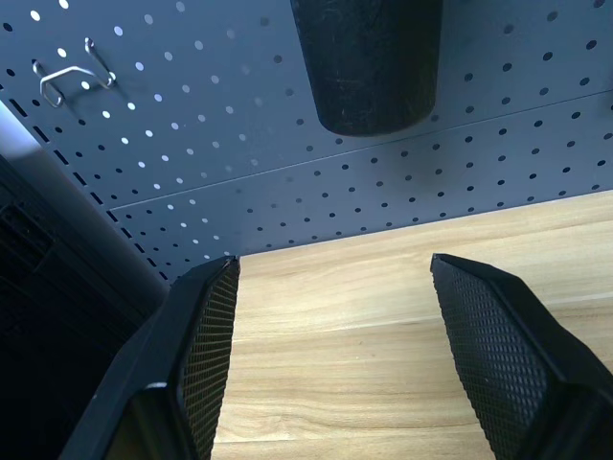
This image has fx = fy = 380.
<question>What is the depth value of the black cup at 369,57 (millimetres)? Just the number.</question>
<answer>170</answer>
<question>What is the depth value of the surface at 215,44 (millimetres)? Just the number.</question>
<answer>267</answer>
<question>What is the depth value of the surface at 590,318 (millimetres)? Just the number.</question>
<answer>248</answer>
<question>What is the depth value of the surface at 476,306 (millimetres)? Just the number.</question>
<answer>80</answer>
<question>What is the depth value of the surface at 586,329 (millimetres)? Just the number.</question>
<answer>244</answer>
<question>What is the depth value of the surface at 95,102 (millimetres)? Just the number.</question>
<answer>309</answer>
